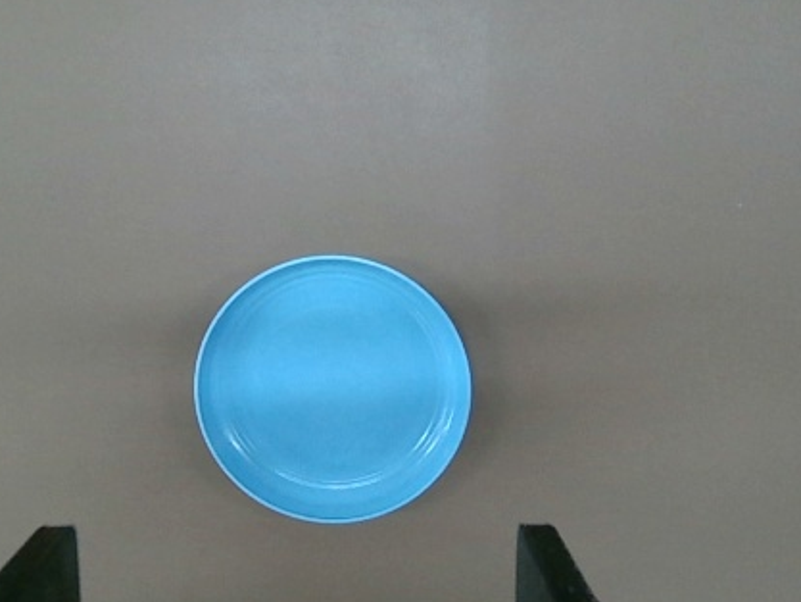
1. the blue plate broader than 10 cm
Yes.
